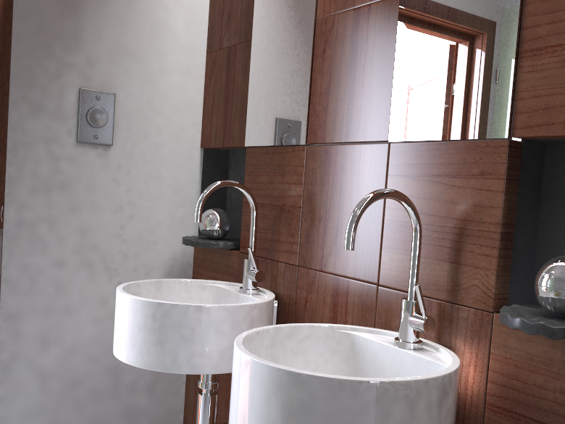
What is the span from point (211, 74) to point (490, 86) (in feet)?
3.84

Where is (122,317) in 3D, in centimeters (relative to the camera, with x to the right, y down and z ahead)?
(-39, 26, 158)

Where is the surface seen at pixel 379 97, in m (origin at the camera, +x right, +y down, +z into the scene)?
(0.22, -0.26, 1.45)

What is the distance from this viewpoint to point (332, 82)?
5.23ft

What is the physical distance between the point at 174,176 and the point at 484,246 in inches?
48.7

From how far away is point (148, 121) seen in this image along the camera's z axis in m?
2.10

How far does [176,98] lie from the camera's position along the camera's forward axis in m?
2.15

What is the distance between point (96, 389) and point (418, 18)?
1492 mm

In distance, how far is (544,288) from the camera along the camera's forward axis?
1.01 metres

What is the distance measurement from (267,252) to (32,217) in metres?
0.71

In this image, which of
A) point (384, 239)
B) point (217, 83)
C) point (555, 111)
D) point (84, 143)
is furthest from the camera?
point (217, 83)

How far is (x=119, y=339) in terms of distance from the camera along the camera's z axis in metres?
1.60

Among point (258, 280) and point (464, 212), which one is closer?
point (464, 212)

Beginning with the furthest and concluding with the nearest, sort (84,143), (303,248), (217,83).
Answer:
(217,83) → (84,143) → (303,248)

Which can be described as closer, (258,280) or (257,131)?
(258,280)

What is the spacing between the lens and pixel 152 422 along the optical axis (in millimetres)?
2171

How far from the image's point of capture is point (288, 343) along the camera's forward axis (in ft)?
4.42

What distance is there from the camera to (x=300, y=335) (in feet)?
4.46

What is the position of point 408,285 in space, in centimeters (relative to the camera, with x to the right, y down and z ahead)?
(27, 16, 135)

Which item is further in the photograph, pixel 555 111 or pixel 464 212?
pixel 464 212

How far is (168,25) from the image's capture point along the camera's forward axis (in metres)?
2.11

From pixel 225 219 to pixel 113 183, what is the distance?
37cm

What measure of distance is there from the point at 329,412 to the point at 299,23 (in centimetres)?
110
